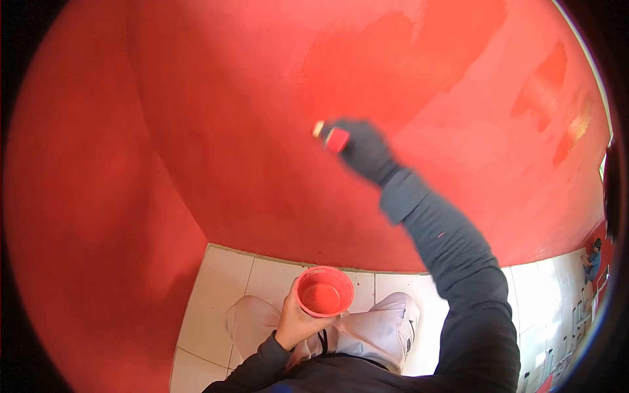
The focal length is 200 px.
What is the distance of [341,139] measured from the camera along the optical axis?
26.5 centimetres

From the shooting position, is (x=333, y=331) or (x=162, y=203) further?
(x=162, y=203)

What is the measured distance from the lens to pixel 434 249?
255 mm

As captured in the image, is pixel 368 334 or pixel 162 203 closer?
pixel 368 334

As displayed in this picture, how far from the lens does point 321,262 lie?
34.26 inches

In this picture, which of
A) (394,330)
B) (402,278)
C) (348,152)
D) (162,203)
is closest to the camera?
(348,152)

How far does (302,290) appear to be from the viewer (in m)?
0.309

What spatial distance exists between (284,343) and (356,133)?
35.4 cm

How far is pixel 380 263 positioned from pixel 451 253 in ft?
2.122

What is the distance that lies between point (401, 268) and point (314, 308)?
2.362 feet

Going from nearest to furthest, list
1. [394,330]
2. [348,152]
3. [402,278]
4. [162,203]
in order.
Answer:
1. [348,152]
2. [394,330]
3. [162,203]
4. [402,278]

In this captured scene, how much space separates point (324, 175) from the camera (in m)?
0.498

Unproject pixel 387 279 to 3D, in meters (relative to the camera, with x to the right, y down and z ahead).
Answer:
(0.376, 0.430, 0.873)

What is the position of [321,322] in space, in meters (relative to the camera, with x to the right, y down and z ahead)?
(0.016, 0.206, 0.272)

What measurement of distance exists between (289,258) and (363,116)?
2.351 ft

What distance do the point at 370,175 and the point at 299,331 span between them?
0.898ft

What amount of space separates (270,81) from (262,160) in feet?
0.690

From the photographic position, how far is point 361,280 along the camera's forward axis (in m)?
0.879

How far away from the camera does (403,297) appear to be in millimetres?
570

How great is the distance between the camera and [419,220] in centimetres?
26.8

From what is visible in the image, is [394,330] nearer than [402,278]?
Yes

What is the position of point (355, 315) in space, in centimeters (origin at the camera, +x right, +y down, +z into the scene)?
(13.6, 38.2, 52.9)

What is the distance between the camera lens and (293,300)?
293mm
